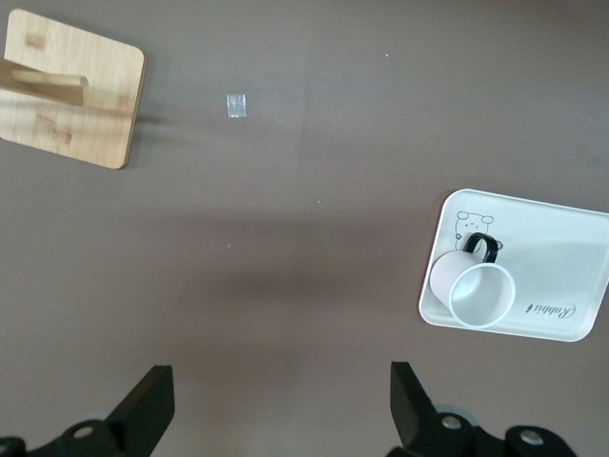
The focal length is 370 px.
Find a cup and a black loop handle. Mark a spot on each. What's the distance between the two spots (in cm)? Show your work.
Cup: pixel (477, 289), depth ≈ 57.9 cm
Black loop handle: pixel (472, 242), depth ≈ 55.9 cm
Gap across the image ≈ 7.7 cm
Depth gap = 57.9 − 55.9 = 2.0 cm
Distance = √(gap across the image² + depth gap²) = √(7.7² + 2.0²) = 8.0 cm
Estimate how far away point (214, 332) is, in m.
0.57
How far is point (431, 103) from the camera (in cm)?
51.9
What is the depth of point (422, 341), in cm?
59.9
